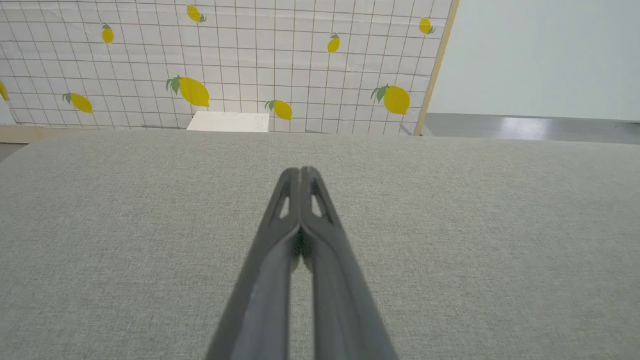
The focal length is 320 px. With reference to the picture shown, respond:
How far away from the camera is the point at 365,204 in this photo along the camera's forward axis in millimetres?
311

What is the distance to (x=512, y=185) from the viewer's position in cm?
36.2

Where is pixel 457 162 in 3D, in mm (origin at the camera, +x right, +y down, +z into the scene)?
(164, -23, 395)

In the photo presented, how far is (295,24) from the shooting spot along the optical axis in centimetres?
77.1

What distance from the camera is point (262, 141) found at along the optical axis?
0.399m

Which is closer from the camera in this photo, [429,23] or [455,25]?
[429,23]

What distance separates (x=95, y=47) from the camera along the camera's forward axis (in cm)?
75.0

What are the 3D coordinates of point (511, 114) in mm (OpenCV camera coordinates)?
(712, -246, 1216)

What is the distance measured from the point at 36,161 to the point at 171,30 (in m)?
0.546

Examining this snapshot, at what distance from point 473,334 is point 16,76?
3.889ft

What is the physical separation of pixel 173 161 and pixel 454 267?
299 mm

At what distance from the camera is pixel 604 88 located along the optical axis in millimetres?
1177

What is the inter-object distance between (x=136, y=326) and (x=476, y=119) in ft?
4.232

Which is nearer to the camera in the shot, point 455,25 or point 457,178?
point 457,178

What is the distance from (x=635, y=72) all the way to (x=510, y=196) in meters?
1.291

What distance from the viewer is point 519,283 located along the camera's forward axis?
258 millimetres

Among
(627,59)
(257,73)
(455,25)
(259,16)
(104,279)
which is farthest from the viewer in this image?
(627,59)

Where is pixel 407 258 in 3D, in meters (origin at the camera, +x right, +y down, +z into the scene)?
(0.070, 0.062, 0.265)

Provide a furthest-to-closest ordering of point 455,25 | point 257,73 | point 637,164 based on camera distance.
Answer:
point 455,25 → point 257,73 → point 637,164

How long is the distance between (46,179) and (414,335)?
0.387 meters

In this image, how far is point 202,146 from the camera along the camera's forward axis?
37.8cm

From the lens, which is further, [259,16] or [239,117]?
[239,117]

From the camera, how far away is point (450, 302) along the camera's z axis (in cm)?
23.8
